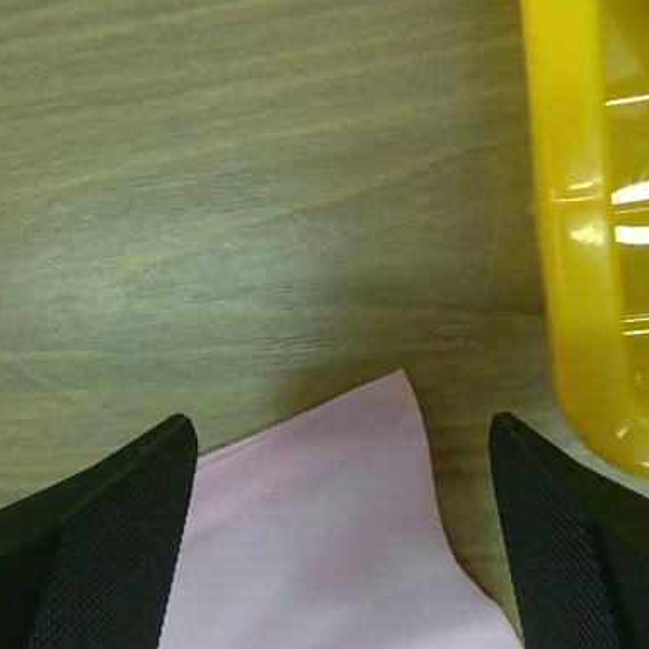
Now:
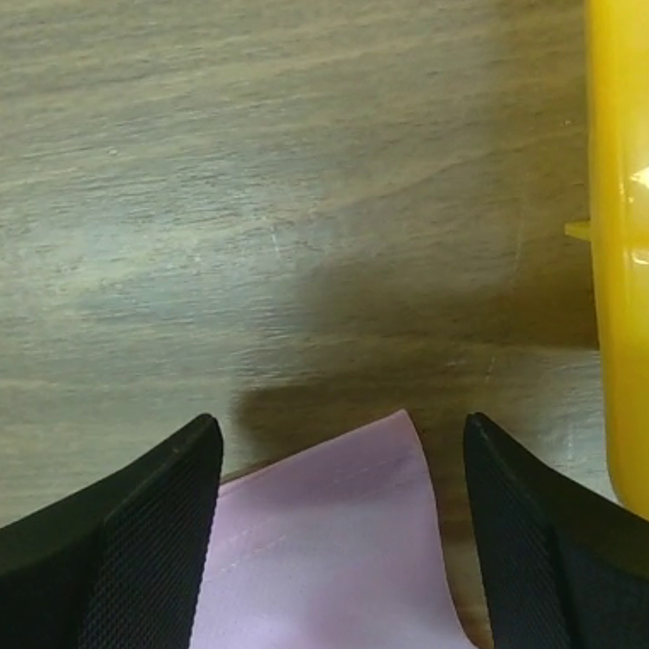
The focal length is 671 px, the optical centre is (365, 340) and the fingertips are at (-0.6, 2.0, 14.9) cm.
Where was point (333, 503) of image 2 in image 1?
[337, 456]
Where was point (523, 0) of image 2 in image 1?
[495, 25]
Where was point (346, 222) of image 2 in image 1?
[350, 210]
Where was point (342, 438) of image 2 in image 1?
[344, 397]
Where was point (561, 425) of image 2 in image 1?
[540, 381]
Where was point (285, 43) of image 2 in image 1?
[299, 62]
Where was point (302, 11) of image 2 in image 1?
[313, 35]
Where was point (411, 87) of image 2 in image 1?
[404, 97]
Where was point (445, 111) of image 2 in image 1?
[433, 116]
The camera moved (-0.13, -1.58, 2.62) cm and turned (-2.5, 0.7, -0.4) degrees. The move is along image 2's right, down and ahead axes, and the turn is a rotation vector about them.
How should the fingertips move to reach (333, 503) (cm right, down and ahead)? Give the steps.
In image 1: (337, 456)
Lens distortion: small
Corrected for the turn = (337, 456) rotated by (2.5, -0.7, 0.4) degrees = (328, 426)
Disparity in y = 426 − 503 = -77 px
Pixels from centre = 426 − 340 = 86 px
Depth = (focal length × move down − pixels from centre × move ahead) ÷ disparity = (671 × (-1.58) − 86 × 2.62) ÷ (-77) = (-1060.18 − 225.32) ÷ (-77) = -1285.5 ÷ (-77) = 16.7 cm
Right of the camera = (x − centre x) × depth ÷ focal length = (333 − 365) × 16.7 ÷ 671 = -0.8 cm
Down from the camera = (y − centre y) × depth ÷ focal length = (503 − 340) × 16.7 ÷ 671 = 4.1 cm
Offset = (right, down, depth) − fingertips = (-0.8, 4.1, 16.7) − (-0.6, 2.0, 14.9) = (-0.2, 2.1, 1.8) cm
Is that point where the fingertips would close? no
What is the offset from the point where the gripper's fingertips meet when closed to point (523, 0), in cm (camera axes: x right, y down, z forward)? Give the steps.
In image 1: (495, 25)
Lens distortion: small
Corrected for the turn = (495, 25) rotated by (2.5, -0.7, 0.4) degrees = (492, -10)
Disparity in x = 492 − 523 = -31 px
Pixels from centre = 492 − 365 = 127 px
Depth = (focal length × move right − pixels from centre × move ahead) ÷ disparity = (671 × (-0.13) − 127 × 2.62) ÷ (-31) = (-87.23 − 332.74) ÷ (-31) = -419.97 ÷ (-31) = 13.5 cm
Right of the camera = (x − centre x) × depth ÷ focal length = (523 − 365) × 13.5 ÷ 671 = 3.2 cm
Down from the camera = (y − centre y) × depth ÷ focal length = (0 − 340) × 13.5 ÷ 671 = -6.8 cm
Offset = (right, down, depth) − fingertips = (3.2, -6.8, 13.5) − (-0.6, 2.0, 14.9) = (3.8, -8.8, -1.4) cm
Is that point where the fingertips would close? no
